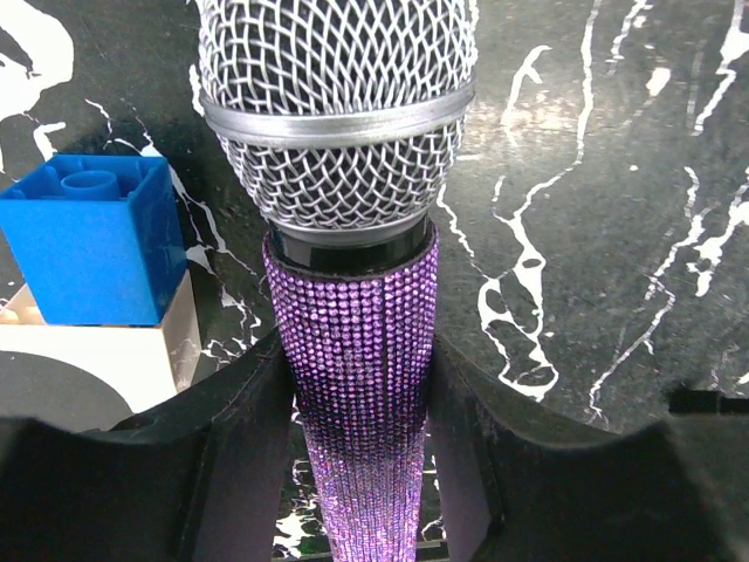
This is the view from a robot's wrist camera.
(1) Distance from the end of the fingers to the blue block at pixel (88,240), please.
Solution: 82 millimetres.
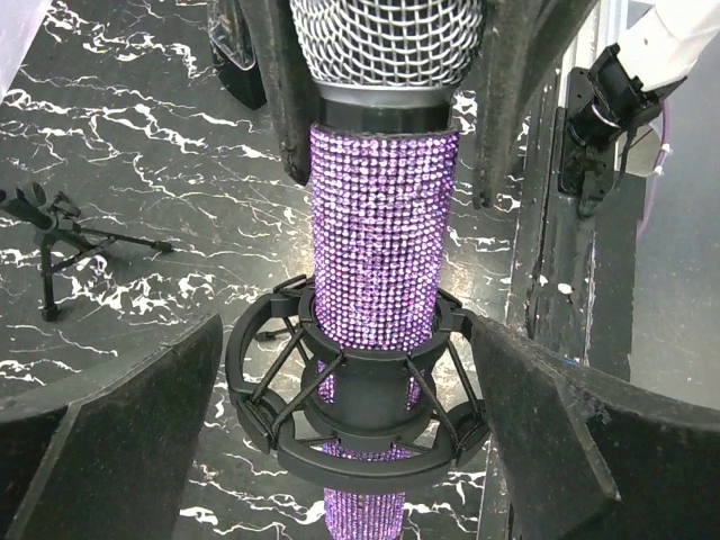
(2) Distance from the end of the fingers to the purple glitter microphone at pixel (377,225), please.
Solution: 48 millimetres.
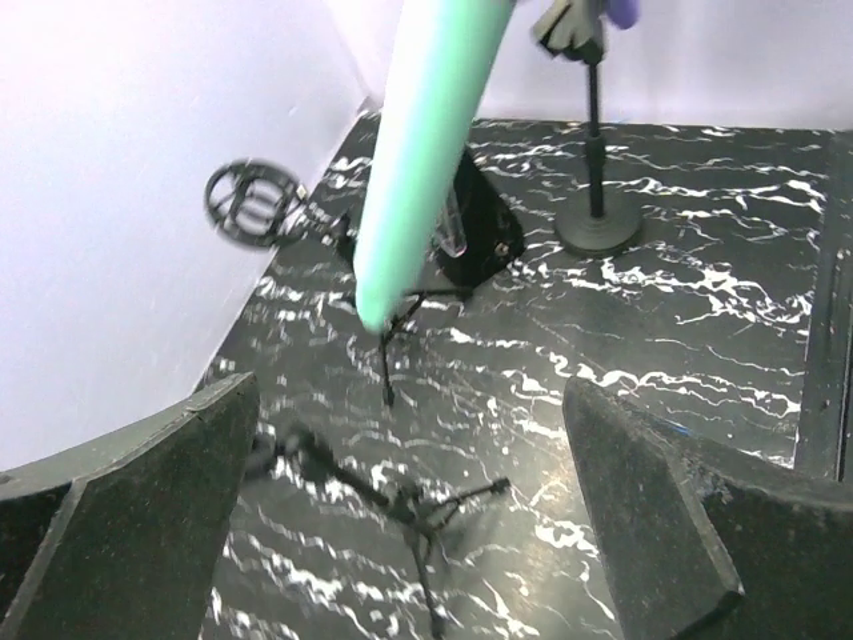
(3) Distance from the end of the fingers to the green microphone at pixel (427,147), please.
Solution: 90 millimetres.
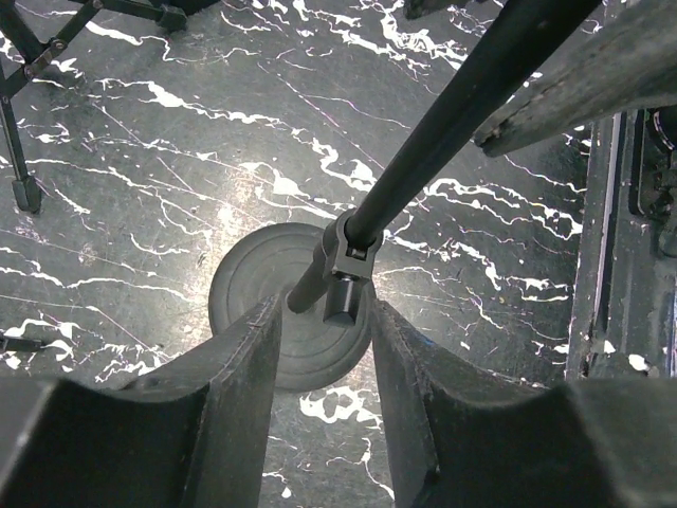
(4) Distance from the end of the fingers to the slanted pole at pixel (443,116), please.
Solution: 81 millimetres.
